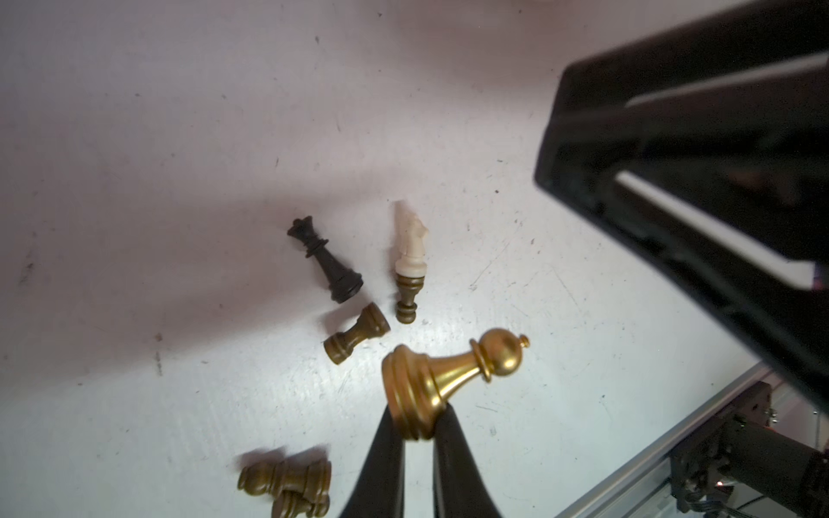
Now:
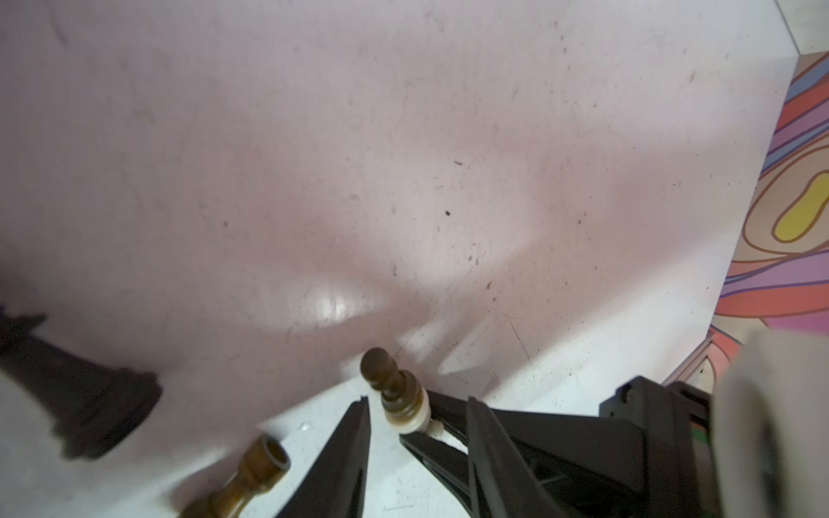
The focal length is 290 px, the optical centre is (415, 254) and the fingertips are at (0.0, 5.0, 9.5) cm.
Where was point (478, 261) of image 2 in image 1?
[521, 223]
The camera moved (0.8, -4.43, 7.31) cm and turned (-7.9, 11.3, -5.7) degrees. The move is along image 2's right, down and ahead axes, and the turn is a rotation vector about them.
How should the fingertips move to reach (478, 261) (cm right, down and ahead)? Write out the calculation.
Same point in image 1: (521, 223)
Lens distortion: small
With the camera's turn undone = (521, 223) rotated by (7.9, -11.3, 5.7) degrees = (466, 192)
Shift in y = 192 - 261 = -69 px
Pixels from centre = 192 - 254 = -62 px
Depth = (focal length · move down - pixels from centre · move ahead) / shift = (290 · (-4.43) - (-62) · 7.31) / (-69) = (-1284.7 - (-453.22)) / (-69) = -831.48 / (-69) = 12.1 cm
Right of the camera = (x - centre x) · depth / focal length = (478 - 415) · 12.1 / 290 = 2.6 cm
Down from the camera = (y - centre y) · depth / focal length = (261 - 254) · 12.1 / 290 = 0.3 cm
Offset = (right, down, depth) - fingertips = (2.6, 0.3, 12.1) - (0.0, 5.0, 9.5) = (2.6, -4.7, 2.6) cm
Between the fingers? no
